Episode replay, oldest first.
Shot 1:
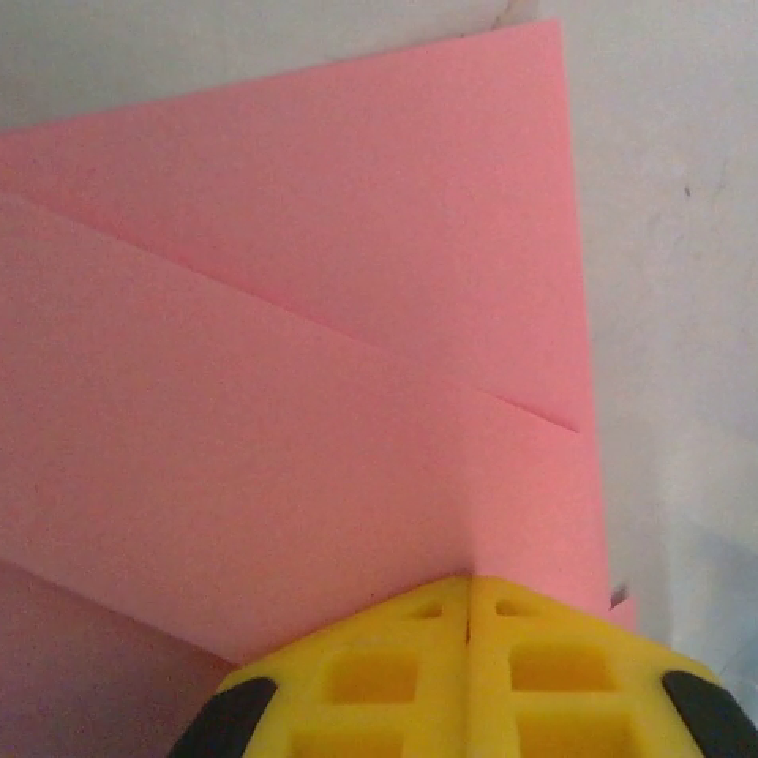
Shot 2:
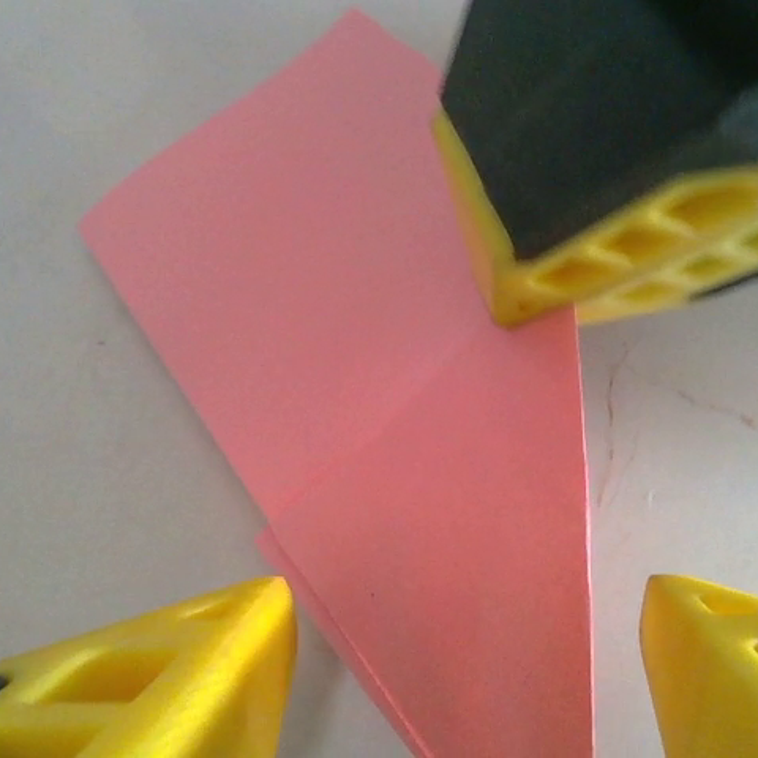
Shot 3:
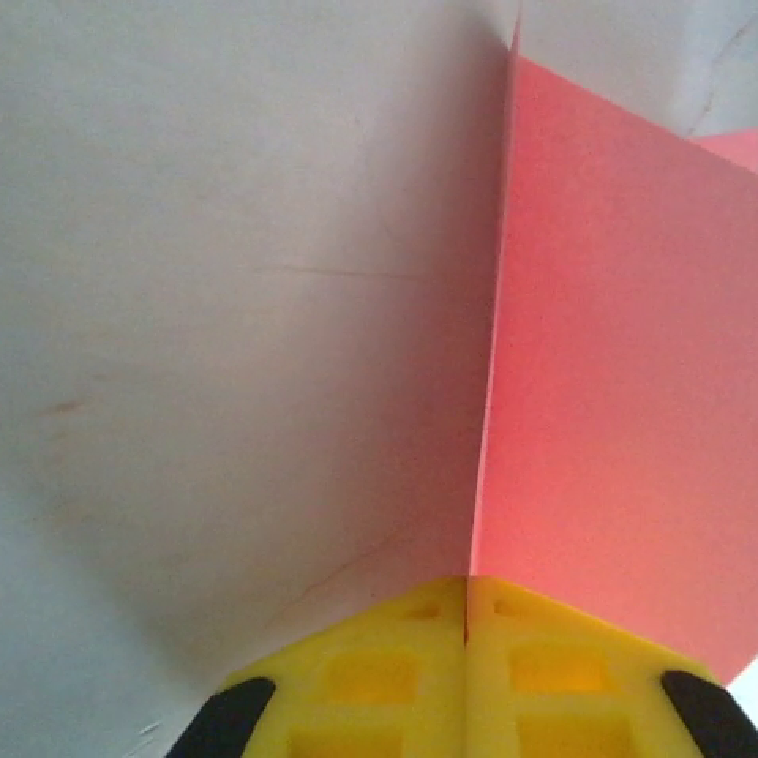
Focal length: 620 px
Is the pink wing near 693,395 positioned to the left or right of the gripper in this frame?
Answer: right
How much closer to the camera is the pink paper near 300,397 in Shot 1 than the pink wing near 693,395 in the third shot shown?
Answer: 2.1cm
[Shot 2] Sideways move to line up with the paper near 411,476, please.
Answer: 1.3cm left
